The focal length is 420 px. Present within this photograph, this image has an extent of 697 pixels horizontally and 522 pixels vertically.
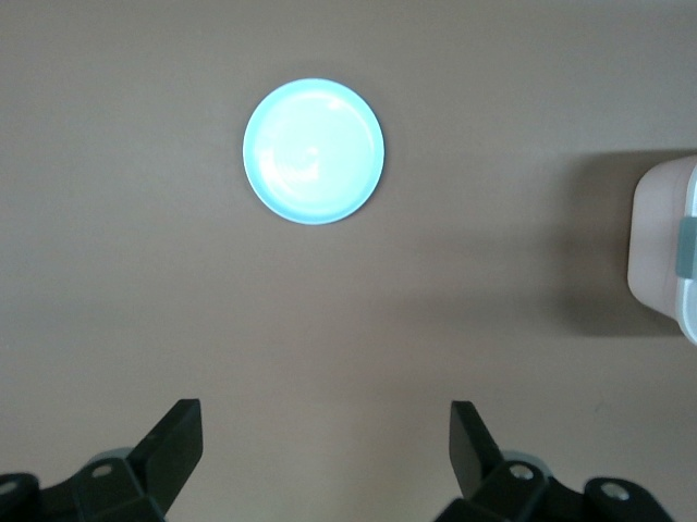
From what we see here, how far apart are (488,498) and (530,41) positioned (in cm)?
59.7

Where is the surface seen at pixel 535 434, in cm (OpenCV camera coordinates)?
(27.3, 25.2, 62.5)

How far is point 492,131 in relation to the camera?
56.0cm

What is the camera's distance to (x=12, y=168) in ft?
1.918

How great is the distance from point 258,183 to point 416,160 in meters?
0.214

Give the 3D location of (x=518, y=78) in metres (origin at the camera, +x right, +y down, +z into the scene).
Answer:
(0.218, -0.245, 0.548)

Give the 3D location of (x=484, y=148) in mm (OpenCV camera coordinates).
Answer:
(177, -157, 563)

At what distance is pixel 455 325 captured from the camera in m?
0.602

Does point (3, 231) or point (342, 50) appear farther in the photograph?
point (3, 231)

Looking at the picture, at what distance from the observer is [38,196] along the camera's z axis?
59.0cm

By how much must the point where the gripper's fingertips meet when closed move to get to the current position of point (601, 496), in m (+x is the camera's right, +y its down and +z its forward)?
(0.067, -0.010, -0.070)

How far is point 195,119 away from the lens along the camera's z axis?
56.8 centimetres

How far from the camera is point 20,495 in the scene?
0.311 feet

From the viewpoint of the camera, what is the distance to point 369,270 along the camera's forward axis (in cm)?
59.3

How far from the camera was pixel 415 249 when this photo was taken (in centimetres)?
58.7

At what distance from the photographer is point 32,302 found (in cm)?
61.5

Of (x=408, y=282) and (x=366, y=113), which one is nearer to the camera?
(x=366, y=113)

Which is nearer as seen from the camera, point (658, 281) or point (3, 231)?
point (658, 281)

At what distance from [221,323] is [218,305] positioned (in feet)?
0.091

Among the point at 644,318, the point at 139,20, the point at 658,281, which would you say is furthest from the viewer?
the point at 644,318

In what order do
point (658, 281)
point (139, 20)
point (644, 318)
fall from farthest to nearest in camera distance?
1. point (644, 318)
2. point (139, 20)
3. point (658, 281)

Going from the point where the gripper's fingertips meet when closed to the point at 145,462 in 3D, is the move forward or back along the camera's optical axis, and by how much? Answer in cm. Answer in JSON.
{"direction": "back", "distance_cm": 5.0}

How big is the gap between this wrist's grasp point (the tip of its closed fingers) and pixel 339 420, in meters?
0.496

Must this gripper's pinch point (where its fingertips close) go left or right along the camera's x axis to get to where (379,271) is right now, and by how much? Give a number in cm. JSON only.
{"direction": "right", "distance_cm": 4.9}

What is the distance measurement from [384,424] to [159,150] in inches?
19.98

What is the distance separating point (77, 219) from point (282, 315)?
1.052 feet

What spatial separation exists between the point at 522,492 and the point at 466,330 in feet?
1.712
